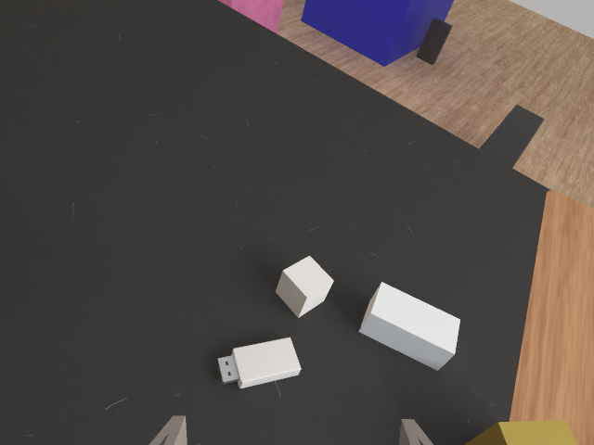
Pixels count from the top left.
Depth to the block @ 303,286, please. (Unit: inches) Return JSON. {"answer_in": 10.8}
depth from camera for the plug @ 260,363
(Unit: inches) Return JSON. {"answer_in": 9.8}
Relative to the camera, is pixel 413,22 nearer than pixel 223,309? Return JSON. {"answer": false}
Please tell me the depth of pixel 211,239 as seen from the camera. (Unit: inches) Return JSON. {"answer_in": 12.3}
